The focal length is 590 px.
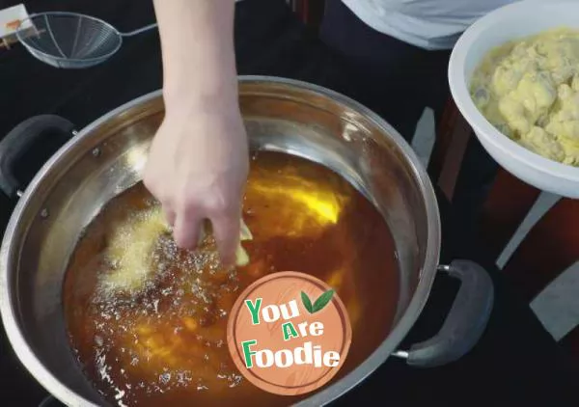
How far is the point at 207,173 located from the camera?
356 millimetres

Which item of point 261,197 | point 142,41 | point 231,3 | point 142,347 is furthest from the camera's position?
point 142,41

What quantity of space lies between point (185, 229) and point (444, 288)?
0.83ft

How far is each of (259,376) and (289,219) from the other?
0.15 meters

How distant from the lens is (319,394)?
0.38 metres

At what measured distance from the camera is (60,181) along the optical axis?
1.85 feet

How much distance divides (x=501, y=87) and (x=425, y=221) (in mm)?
142

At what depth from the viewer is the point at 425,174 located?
1.66ft

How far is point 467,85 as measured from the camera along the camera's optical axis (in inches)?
20.8

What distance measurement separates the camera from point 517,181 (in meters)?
0.63

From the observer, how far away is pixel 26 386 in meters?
0.48

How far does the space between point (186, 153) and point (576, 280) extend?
855 mm

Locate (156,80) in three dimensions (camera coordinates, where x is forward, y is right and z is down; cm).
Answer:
(67, -15, -14)

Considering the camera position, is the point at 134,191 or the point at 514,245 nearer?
the point at 134,191

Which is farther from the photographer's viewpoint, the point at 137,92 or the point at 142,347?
the point at 137,92

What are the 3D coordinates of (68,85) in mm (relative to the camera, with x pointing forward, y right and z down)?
(656, -245, -131)

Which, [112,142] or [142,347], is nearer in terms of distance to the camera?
[142,347]

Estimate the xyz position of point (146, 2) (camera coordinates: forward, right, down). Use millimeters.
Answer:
(734, -178, -250)

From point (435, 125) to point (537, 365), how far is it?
397 mm

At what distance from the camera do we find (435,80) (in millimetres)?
697

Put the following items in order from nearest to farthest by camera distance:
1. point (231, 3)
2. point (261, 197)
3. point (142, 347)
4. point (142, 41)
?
point (231, 3)
point (142, 347)
point (261, 197)
point (142, 41)

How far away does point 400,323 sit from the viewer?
411 mm

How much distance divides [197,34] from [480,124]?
0.80ft
